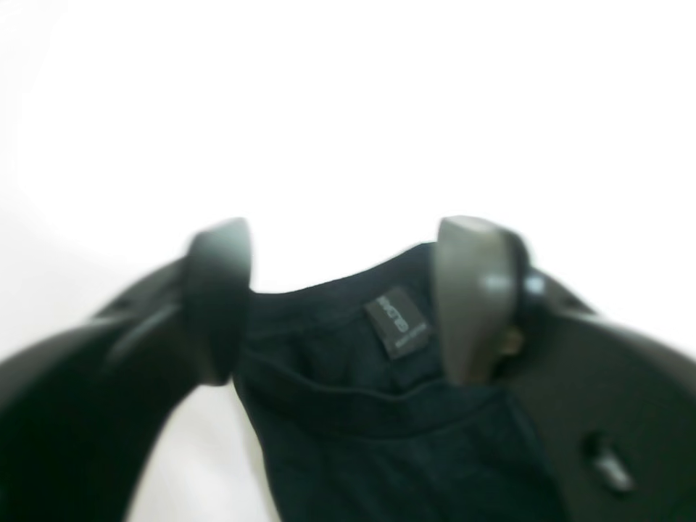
Between the spot at (x=291, y=441) and the spot at (x=339, y=67), which is nearer the lens?
The spot at (x=291, y=441).
Please tell me the depth of the spot at (x=407, y=315) as seen from the camera. I need it in meters.
0.227 m.
Does the spot at (x=305, y=222) sit beyond the 0.53 m mark from the camera?
Nope.
